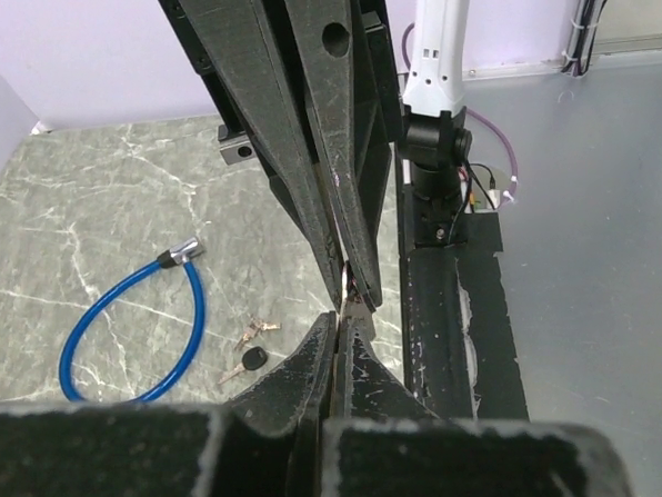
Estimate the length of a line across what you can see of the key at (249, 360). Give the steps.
Actual size ≈ 6.2 cm
Endpoints: (220, 379), (266, 351)
Size in pixels = √((266 - 220)² + (379 - 351)²) = 54 px
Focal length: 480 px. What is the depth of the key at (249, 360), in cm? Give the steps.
Depth = focal length × actual size / size in pixels = 480 × 6.2 / 54 = 55.1 cm
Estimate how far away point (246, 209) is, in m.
0.719
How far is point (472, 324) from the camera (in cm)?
55.7
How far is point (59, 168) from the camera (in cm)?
83.8
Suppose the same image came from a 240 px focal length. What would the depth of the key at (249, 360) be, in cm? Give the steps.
Depth = focal length × actual size / size in pixels = 240 × 6.2 / 54 = 27.6 cm
